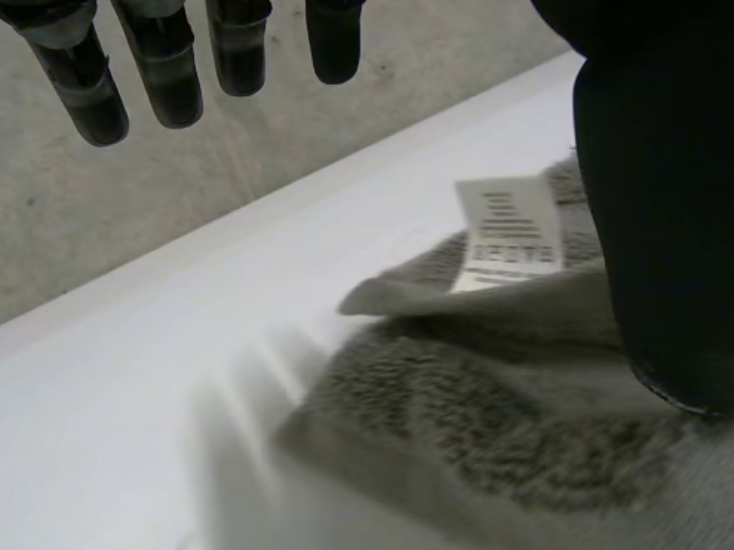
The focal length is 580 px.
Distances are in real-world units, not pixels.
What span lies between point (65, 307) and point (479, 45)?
0.564 meters

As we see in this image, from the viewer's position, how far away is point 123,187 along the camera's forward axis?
0.605 m

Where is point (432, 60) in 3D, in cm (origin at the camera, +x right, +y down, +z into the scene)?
(7.7, -25.4, 70.2)

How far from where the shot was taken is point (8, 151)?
56.1cm

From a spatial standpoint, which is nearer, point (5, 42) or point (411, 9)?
point (5, 42)

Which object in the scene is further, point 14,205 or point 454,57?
point 454,57

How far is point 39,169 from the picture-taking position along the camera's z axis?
574 mm

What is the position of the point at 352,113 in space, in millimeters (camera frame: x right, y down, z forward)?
(-17, -186, 680)

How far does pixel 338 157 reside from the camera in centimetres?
68.4

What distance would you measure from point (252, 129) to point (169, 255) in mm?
165

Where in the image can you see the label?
[510,233]

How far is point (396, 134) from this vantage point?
0.707 meters

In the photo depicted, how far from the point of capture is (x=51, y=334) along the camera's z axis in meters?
0.580

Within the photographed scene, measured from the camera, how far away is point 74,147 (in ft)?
1.908

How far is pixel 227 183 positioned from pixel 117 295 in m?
0.169

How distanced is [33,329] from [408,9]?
1.777 feet

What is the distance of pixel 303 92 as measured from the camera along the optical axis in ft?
2.147
